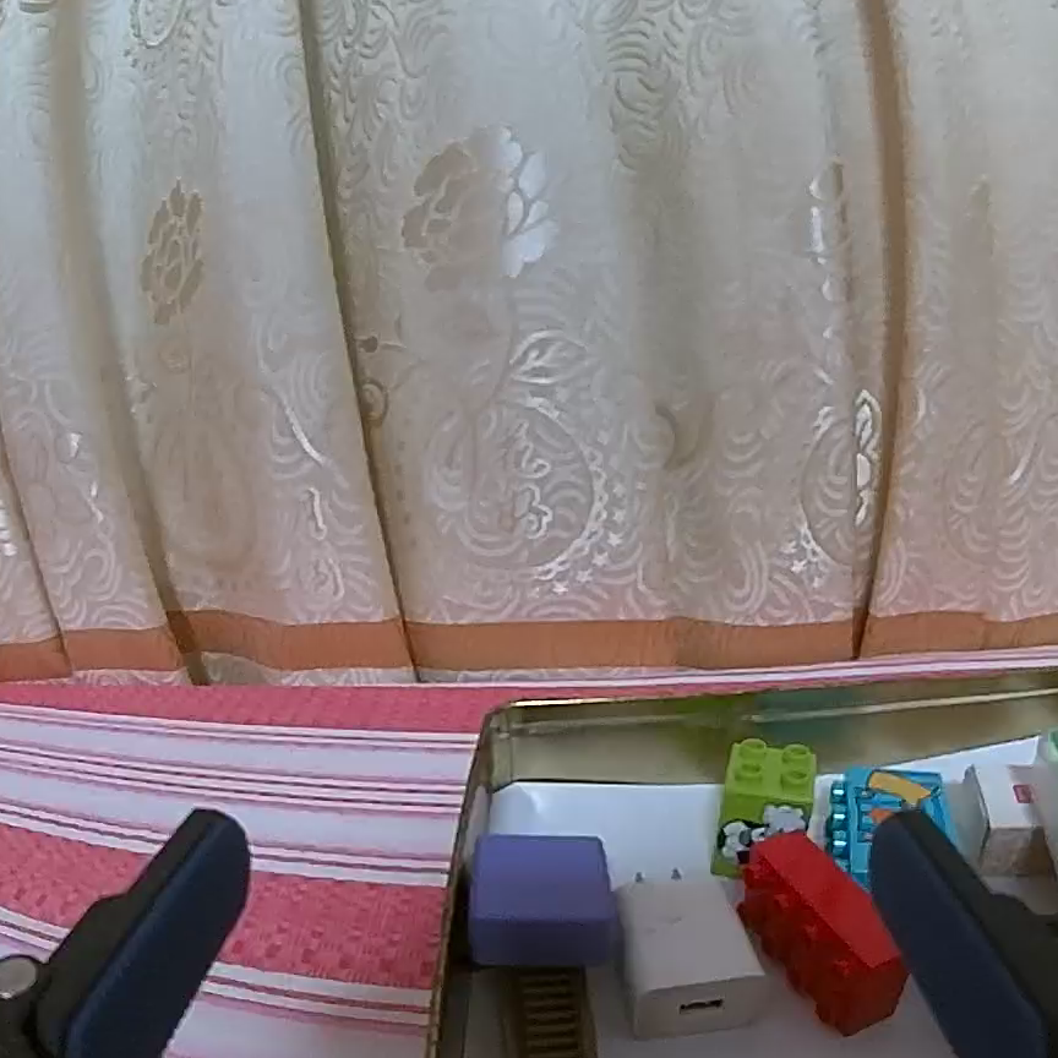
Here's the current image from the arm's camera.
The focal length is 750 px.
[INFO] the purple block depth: 19.1 cm
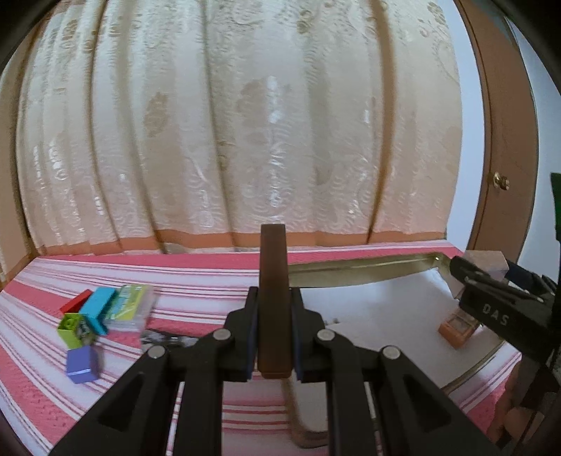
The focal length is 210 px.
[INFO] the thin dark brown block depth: 10.4 cm
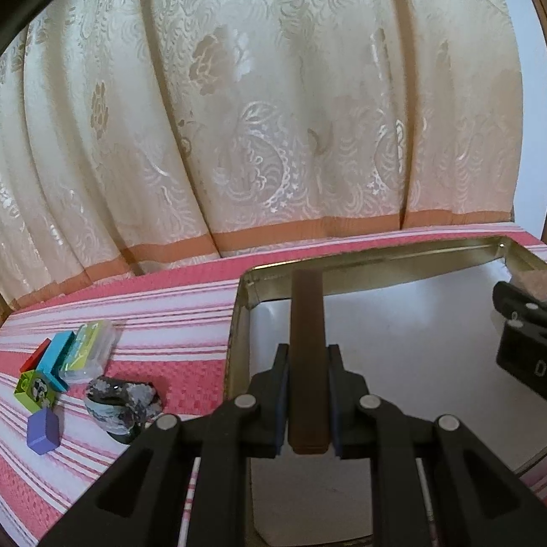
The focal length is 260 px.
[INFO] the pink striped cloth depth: 24.9 cm
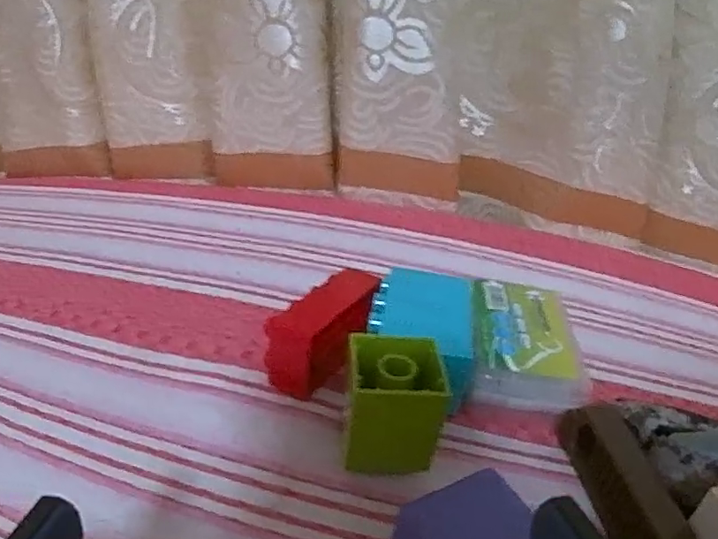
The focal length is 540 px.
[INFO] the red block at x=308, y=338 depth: 20.3 cm
